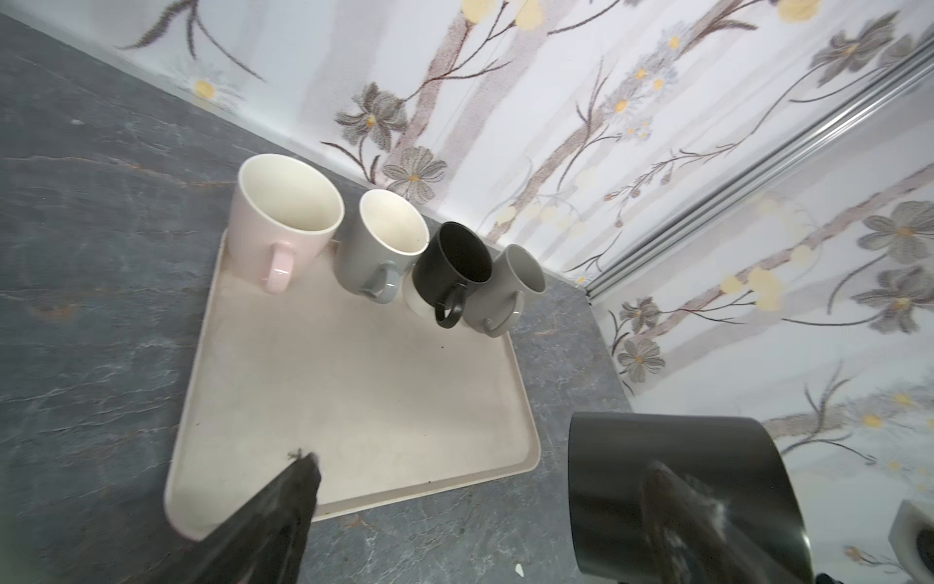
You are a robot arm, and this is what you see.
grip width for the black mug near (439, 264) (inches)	2.9
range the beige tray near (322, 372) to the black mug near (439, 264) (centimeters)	15.7
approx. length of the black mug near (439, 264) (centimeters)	10.4
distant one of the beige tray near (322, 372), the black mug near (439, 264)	black mug
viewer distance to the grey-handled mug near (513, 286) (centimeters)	42.2
